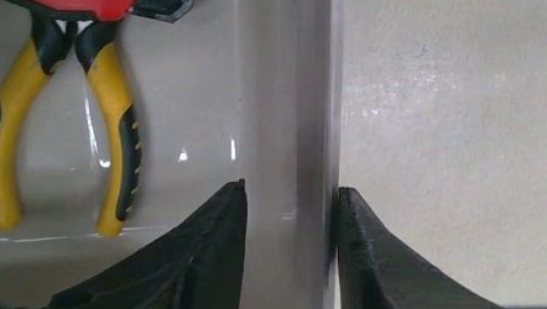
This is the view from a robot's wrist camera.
Measured from the camera, is the spot at pixel (496, 224) farther than the spot at pixel (384, 241)?
Answer:
Yes.
Could you estimate how far the spot at pixel (447, 0) is from the camera in millimeters? Reply in plain English.
Answer:
The distance from the camera to the spot at pixel (447, 0) is 227 millimetres.
From this vantage point, how far off is the spot at pixel (441, 143) in millimeters? Reply in plain English.
Answer:
The spot at pixel (441, 143) is at a depth of 257 millimetres.
Give the 3D distance separating the spot at pixel (1, 158) and the spot at pixel (447, 0). In millimeters, please. Reply in plain English.
Answer:
Measured point to point, the spot at pixel (1, 158) and the spot at pixel (447, 0) are 200 millimetres apart.
Guess how far the spot at pixel (1, 158) is from the lens. In millimeters, please. Reply in plain English.
Answer:
Seen from the camera, the spot at pixel (1, 158) lies at a depth of 225 millimetres.
what depth is the spot at pixel (19, 122) at
In millimeters, please. Reply in plain English.
Answer:
The distance from the camera to the spot at pixel (19, 122) is 222 millimetres.
I need the actual distance from the spot at pixel (384, 241) to the spot at pixel (496, 224), not the on-screen one. In millimeters, please. Reply in plain English.
Answer:
In the real scene, the spot at pixel (384, 241) and the spot at pixel (496, 224) are separated by 208 millimetres, point to point.
